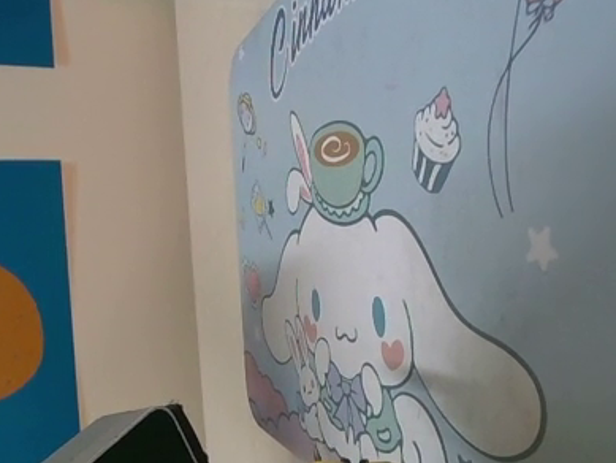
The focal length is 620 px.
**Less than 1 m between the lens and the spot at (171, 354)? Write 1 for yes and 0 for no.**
1

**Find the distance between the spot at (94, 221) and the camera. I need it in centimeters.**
74.5

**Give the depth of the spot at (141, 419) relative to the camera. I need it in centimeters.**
17.4

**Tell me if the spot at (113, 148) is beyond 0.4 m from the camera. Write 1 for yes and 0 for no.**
1

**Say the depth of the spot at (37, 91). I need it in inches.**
29.1

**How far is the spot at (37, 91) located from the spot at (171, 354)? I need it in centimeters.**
34.2

